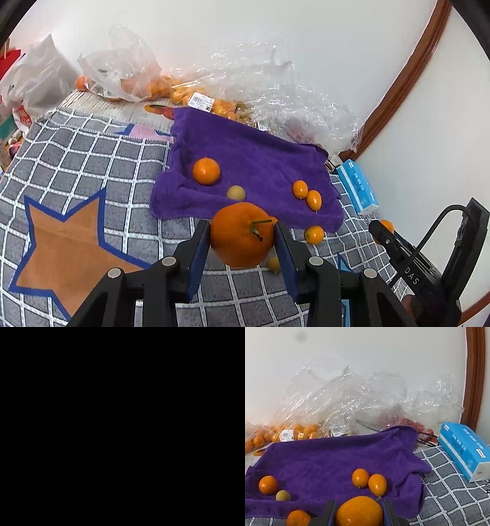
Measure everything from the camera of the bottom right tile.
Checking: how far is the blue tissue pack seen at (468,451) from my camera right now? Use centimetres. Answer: 28.9 cm
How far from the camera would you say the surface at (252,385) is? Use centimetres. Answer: 46.8 cm
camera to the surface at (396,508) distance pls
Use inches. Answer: 8.7 in
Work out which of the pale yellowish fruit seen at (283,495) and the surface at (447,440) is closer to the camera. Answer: the pale yellowish fruit seen at (283,495)
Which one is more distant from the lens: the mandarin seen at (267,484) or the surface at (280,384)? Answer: the surface at (280,384)
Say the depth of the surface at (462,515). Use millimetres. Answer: 208 mm
